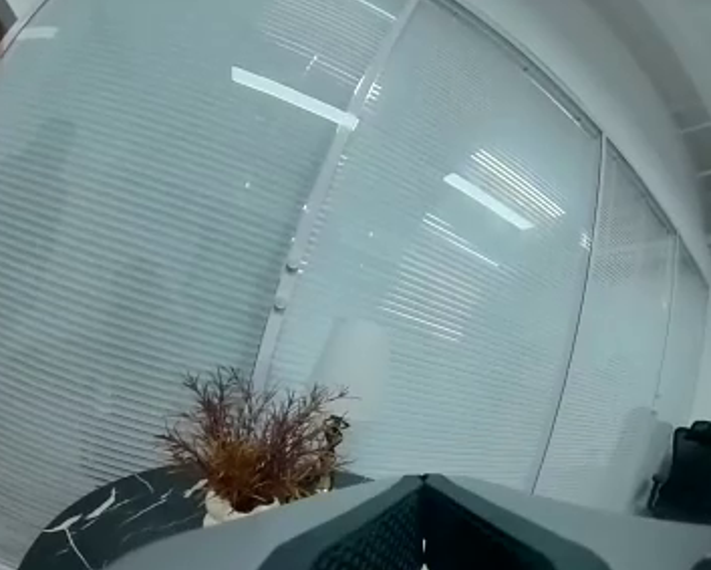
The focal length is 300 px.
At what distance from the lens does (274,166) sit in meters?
0.728

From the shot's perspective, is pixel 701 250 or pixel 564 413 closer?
pixel 564 413

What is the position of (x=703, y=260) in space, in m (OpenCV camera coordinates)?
(2.914, -0.351, 1.580)

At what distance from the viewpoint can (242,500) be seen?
32.1 cm

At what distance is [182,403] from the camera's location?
2.068 ft

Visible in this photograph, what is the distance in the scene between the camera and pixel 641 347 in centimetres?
114.7

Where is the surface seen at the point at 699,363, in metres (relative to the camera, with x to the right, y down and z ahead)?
(2.889, 0.568, 1.503)

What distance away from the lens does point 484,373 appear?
33.39 inches

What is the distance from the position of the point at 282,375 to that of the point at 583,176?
1379 mm

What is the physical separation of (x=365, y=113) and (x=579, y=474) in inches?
64.36

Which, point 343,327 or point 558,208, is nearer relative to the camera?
point 343,327

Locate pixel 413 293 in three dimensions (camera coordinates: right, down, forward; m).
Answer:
(0.155, 0.020, 0.804)

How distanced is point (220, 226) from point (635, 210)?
6.107 feet

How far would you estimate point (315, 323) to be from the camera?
0.732 metres

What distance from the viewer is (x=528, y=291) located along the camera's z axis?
3.018ft

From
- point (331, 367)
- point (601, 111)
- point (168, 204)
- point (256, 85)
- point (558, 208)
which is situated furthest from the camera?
point (601, 111)

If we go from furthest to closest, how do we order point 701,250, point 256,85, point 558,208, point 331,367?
point 701,250, point 558,208, point 256,85, point 331,367

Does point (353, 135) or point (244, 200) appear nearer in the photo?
point (244, 200)

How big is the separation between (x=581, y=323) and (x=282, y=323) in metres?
1.093

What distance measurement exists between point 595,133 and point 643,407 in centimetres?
153.6

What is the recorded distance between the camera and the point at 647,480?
3.869 ft

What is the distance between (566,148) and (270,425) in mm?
1412

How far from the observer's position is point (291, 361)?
0.710 m
